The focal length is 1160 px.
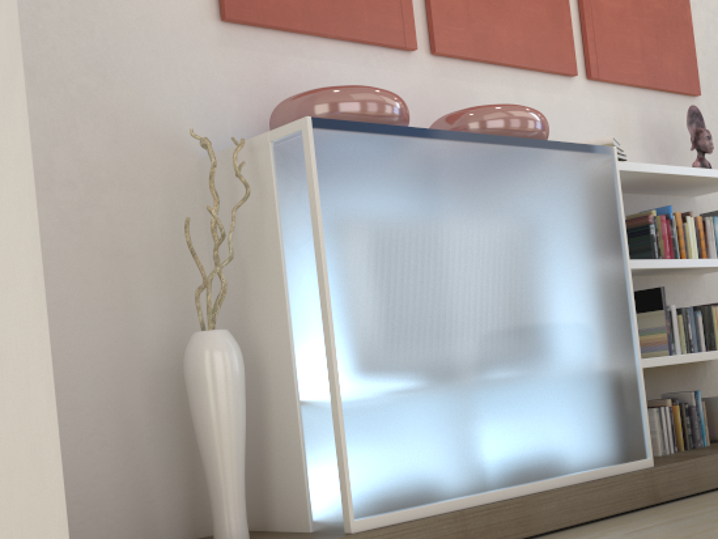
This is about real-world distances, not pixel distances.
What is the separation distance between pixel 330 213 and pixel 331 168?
0.52ft

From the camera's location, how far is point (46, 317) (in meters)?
3.23

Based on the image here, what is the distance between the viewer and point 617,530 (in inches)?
167

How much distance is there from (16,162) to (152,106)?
1178 millimetres

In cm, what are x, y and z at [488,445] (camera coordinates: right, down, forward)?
(48, 65, 425)

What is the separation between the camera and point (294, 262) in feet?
13.2

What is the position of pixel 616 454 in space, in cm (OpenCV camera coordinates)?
(107, 77, 471)

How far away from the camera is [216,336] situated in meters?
3.94

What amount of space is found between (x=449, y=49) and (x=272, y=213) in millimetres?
1663

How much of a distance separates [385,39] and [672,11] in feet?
7.45

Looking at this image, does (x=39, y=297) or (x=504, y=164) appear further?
(x=504, y=164)

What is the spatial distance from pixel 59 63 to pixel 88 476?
1.43 m

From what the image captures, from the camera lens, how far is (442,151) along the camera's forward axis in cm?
432

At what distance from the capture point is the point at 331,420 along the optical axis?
12.7 ft

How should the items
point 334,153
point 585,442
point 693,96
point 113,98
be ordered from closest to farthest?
1. point 334,153
2. point 113,98
3. point 585,442
4. point 693,96

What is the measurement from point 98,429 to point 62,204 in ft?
2.55

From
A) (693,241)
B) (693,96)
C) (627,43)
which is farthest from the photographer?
(693,96)

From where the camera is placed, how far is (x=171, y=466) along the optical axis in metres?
4.19

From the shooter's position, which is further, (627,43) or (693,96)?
(693,96)

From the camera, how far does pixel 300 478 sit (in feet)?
13.1

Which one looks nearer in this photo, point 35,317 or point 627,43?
point 35,317

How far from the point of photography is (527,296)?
4.50m

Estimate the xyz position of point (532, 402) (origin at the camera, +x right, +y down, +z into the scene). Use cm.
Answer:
(67, 51, 443)
